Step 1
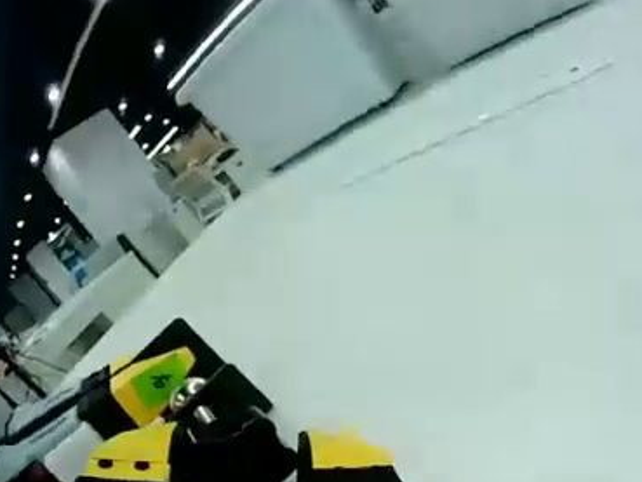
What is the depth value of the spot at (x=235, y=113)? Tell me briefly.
It's 0.720 metres away.
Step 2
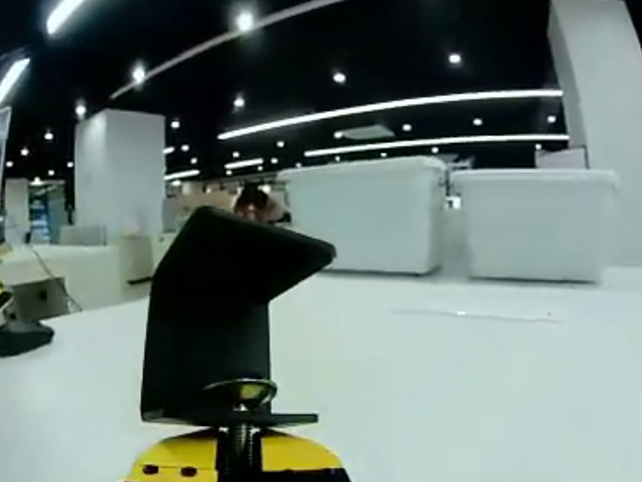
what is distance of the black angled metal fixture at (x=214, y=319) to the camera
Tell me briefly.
It's 0.121 metres away.
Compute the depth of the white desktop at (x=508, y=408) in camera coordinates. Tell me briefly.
About 0.250 metres from the camera.
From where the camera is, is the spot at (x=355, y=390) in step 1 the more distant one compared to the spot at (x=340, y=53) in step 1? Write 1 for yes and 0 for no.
0
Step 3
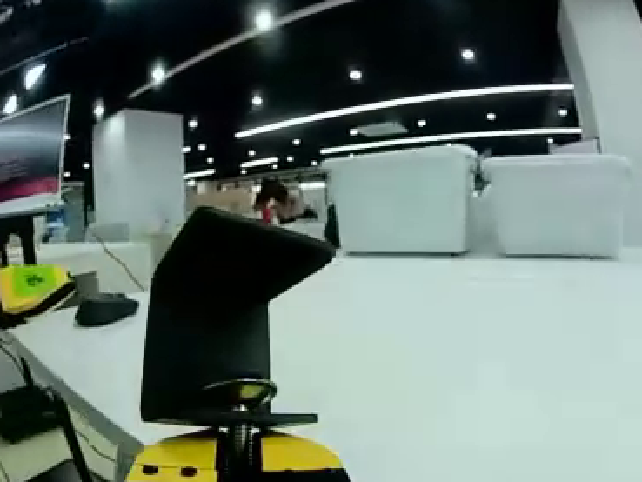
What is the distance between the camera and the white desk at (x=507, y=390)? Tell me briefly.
Around 0.215 metres.
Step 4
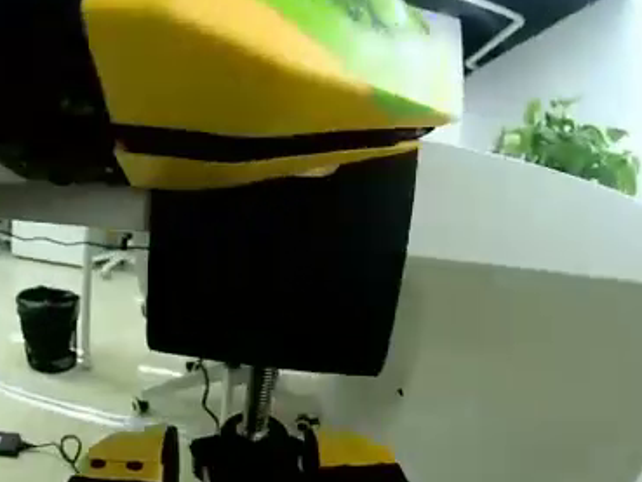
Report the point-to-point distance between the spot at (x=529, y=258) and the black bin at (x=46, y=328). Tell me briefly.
Roughly 1.430 metres.
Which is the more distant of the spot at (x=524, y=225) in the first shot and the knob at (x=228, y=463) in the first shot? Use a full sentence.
The more distant is the spot at (x=524, y=225) in the first shot.
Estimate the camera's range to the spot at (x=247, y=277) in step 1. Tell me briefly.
0.329 metres from the camera.
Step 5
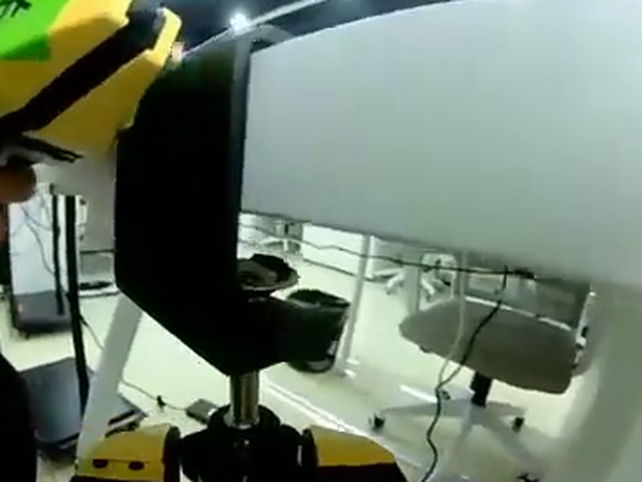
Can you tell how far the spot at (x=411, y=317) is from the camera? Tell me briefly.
Estimated at 0.939 metres.
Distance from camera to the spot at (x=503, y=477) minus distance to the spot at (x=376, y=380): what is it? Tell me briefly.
About -0.605 metres.
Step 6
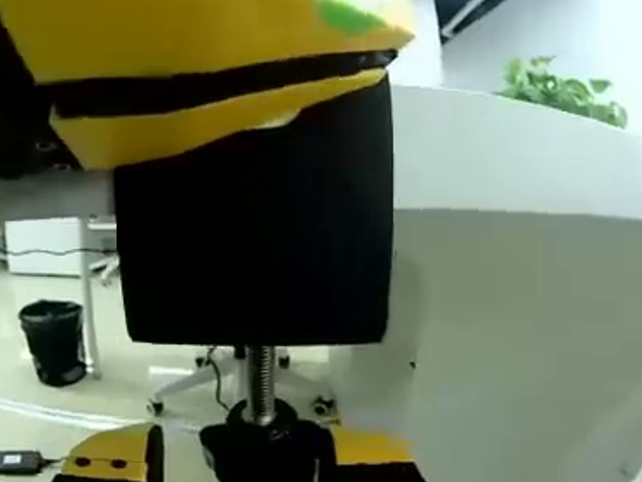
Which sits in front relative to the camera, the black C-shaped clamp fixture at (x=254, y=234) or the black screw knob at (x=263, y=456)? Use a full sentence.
The black C-shaped clamp fixture is closer to the camera.
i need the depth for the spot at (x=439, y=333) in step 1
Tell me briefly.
Around 0.137 metres.
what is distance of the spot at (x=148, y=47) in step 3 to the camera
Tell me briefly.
Roughly 3.274 metres.
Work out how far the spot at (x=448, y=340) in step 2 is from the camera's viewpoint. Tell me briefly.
I'd estimate 0.424 metres.
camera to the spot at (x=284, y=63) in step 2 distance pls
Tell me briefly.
I'd estimate 4.105 metres.
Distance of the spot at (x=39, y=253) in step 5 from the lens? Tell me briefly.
I'd say 1.517 metres.
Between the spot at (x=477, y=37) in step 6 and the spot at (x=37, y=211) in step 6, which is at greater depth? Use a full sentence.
The spot at (x=477, y=37) in step 6 is the more distant one.
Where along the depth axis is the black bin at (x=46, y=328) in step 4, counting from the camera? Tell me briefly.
I'd say 1.023 metres.
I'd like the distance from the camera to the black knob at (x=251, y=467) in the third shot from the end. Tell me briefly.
About 0.087 metres from the camera.
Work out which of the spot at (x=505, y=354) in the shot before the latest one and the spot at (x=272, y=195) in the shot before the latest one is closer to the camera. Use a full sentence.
The spot at (x=272, y=195) in the shot before the latest one is the nearer one.
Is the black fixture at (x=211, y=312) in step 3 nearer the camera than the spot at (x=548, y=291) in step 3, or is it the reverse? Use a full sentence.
The black fixture at (x=211, y=312) in step 3 is closer to the camera.
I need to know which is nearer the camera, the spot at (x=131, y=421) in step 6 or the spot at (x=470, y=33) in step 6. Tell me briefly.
Going with the spot at (x=131, y=421) in step 6.
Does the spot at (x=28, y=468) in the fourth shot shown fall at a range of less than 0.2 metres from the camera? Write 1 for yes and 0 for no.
0
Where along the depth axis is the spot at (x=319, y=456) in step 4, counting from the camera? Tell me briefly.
About 0.081 metres.
